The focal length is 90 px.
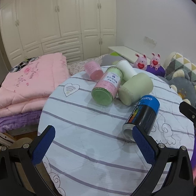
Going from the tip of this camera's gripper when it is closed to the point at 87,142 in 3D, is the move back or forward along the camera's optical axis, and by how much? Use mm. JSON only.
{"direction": "forward", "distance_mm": 65}

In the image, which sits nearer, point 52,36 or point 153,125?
point 153,125

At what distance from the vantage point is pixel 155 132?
0.203 metres

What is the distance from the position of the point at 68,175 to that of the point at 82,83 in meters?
0.297

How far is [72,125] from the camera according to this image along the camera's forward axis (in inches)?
8.85

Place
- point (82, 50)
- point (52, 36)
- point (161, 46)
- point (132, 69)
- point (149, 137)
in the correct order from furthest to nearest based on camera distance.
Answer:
point (82, 50) > point (52, 36) > point (161, 46) > point (132, 69) > point (149, 137)

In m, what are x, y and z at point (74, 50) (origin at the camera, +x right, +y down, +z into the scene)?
(-0.453, -0.951, 1.640)

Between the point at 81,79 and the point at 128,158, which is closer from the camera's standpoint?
the point at 128,158

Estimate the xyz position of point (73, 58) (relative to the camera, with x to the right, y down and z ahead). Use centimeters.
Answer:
(-48.9, -81.4, 174.7)

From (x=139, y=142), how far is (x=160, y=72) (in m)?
0.915

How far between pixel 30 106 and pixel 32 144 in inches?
28.19

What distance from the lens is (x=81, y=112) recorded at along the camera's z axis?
0.255 meters

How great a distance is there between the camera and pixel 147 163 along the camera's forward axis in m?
0.148

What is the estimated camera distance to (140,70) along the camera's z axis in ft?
1.408

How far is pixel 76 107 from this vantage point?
0.266 metres

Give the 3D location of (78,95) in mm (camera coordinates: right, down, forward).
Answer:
(-63, -8, 298)

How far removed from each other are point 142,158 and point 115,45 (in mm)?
2221

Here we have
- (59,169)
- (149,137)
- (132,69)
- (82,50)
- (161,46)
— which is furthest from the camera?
(82,50)

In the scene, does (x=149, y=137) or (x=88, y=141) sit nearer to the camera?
(x=149, y=137)

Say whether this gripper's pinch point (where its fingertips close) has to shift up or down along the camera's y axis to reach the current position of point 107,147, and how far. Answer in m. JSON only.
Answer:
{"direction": "down", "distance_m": 0.073}

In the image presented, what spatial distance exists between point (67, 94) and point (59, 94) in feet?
0.108

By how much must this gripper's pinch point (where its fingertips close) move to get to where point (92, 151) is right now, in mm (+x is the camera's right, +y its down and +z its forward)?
(-4, 81, 48)

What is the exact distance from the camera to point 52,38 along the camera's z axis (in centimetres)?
129.6

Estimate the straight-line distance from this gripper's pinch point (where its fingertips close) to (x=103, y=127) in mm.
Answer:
101

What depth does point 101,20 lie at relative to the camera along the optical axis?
139.5 cm

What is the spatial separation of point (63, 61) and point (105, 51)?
45.68 inches

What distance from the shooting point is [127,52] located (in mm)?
1343
